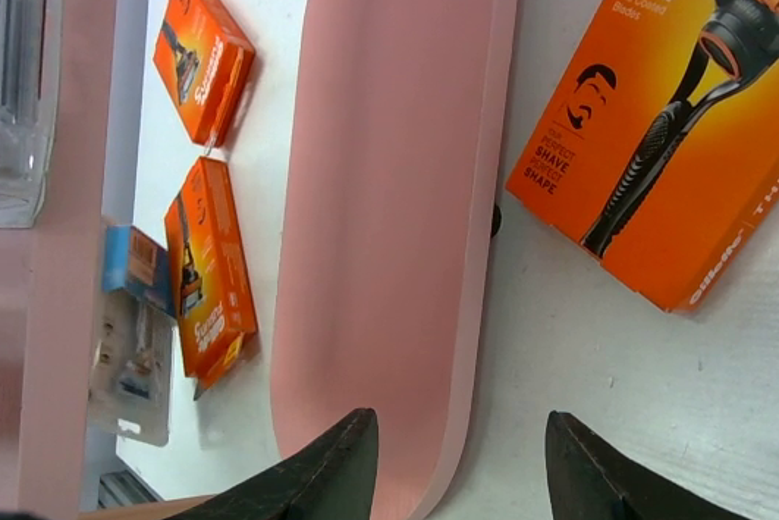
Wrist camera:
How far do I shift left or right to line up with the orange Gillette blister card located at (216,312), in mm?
Left: 197 mm.
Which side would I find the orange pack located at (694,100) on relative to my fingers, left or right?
Right.
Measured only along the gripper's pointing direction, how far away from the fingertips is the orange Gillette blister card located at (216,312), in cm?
23.9 cm.
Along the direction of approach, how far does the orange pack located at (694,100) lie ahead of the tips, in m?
0.109 m.
